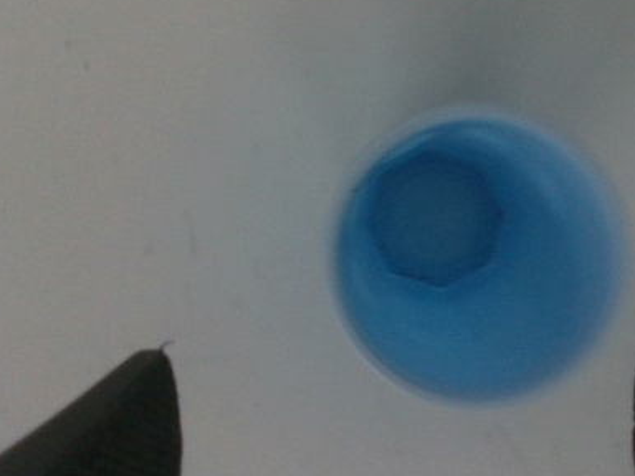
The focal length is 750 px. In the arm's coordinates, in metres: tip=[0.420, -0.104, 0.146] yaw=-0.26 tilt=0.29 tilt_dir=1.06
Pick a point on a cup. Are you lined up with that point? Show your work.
Cup: at (480, 258)
Where the gripper would land: (370, 252)
Error right in the image ≈ 0.037 m
Error up in the image ≈ -0.004 m
Image right, in the arm's axes = (cos(yaw), sin(yaw)) = (cos(-0.26), sin(-0.26)) = (0.966, -0.257)
Image up, in the arm's axes = (-sin(yaw), cos(yaw)) = (0.257, 0.966)
Move = error right · image right + error up · image up = 0.037 · (0.966, -0.257) + (-0.004) · (0.257, 0.966) = (0.035, -0.013) m
New position = tip + move = (0.420, -0.104) + (0.035, -0.013) = (0.455, -0.117) m
Length of the move = √(0.035² + (-0.013)²) = 0.037 m
Lined up (within 0.02 m)? 0.037 ≥ 0.02, so no
